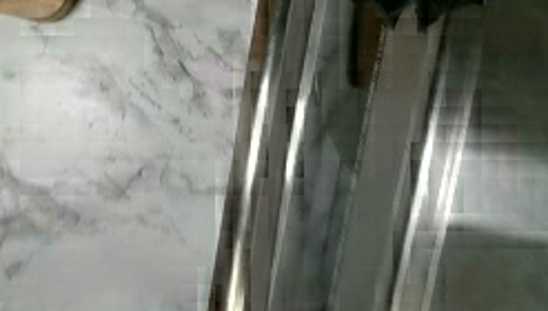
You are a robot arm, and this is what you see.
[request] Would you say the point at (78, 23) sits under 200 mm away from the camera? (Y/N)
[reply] N
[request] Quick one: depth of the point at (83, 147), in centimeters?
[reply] 43.1 cm
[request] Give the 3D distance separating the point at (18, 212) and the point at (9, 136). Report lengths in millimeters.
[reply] 47 mm
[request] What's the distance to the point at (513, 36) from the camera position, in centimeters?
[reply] 23.0 cm
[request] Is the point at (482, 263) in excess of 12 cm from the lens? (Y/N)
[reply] Y
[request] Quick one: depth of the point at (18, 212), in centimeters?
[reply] 43.1 cm
